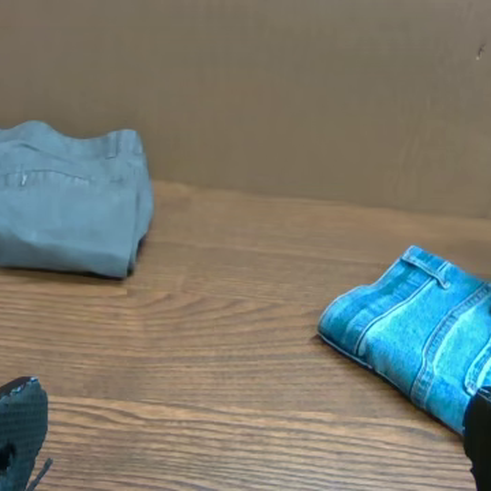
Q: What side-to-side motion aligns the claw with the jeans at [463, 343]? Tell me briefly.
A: Maybe 0.160 m to the right.
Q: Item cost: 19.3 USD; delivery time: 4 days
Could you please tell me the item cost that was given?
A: It's 19.3 USD.
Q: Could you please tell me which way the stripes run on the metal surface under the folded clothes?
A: Actually, the surface looks like wood, not metal.
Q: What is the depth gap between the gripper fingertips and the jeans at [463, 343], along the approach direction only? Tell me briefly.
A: About 0.208 m along the axis.
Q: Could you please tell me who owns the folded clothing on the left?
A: I'm sorry, but the photo can't tell me who owns it.
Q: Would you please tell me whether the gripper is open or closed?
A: The gripper appears to be open, with its fingers wide apart.
